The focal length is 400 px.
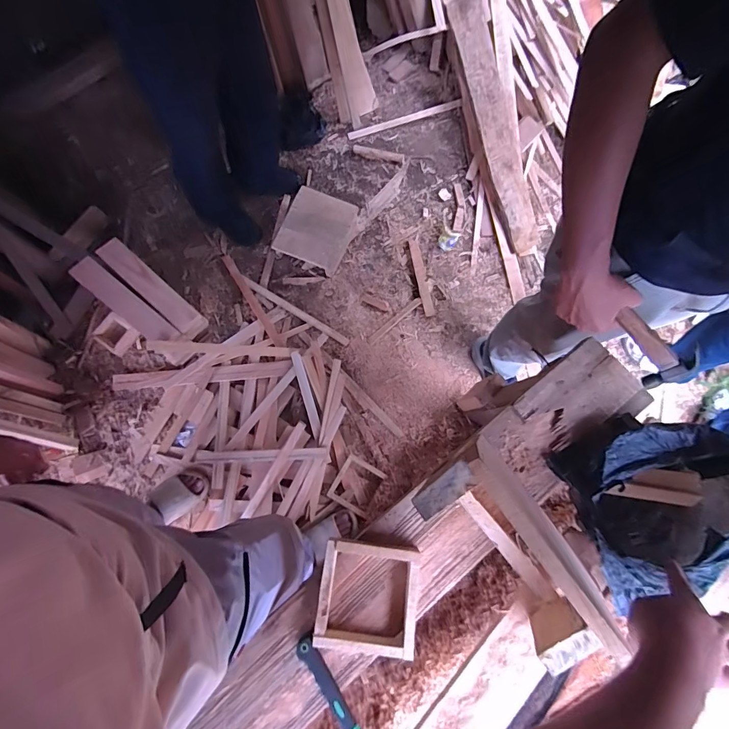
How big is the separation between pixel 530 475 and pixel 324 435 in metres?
0.737

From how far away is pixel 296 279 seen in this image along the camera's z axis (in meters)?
1.447

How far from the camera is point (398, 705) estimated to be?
2.910 ft

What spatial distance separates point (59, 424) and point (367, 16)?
1807 mm

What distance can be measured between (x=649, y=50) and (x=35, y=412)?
5.583 ft

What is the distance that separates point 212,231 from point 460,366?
1.022 m

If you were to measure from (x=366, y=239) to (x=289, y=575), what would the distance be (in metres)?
1.129

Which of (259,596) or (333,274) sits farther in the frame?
(333,274)

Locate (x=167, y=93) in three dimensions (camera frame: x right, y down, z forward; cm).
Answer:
(-71.9, -98.9, 146.5)

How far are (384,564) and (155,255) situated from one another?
137.3cm

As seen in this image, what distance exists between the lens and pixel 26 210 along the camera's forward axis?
1.388 meters

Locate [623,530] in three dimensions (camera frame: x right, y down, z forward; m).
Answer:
(0.420, 0.270, 0.652)

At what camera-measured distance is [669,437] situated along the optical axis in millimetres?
619

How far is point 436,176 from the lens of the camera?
147.9 cm

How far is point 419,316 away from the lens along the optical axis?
1.416 m

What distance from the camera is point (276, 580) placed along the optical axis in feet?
2.148

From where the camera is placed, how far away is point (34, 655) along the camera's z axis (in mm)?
246

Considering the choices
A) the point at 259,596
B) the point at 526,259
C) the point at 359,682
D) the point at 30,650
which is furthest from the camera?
the point at 526,259

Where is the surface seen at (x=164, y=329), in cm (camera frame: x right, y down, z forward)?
(-61.8, -10.9, 124.0)

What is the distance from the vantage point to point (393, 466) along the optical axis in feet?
4.260

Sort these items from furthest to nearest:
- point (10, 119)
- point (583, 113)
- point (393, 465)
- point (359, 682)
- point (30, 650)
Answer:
point (10, 119)
point (393, 465)
point (359, 682)
point (583, 113)
point (30, 650)

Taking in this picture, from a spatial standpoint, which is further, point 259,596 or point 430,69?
point 430,69

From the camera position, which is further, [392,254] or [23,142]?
[23,142]
